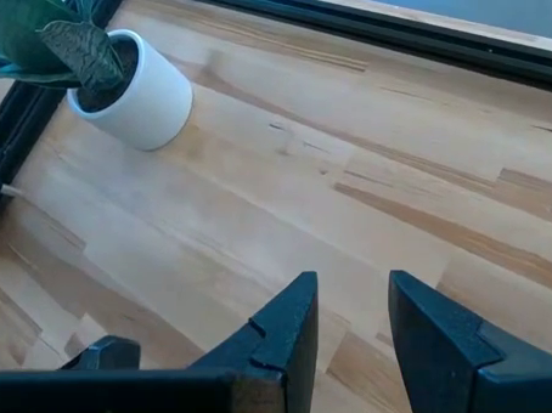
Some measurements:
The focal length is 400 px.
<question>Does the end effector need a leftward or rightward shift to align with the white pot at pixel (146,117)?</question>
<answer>Left</answer>
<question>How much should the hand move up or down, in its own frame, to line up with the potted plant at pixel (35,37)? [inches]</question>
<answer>3.1 inches up</answer>
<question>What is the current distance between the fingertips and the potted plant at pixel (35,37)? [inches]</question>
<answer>12.0 inches</answer>
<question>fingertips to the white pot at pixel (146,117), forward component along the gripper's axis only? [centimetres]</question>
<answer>30.4 centimetres</answer>
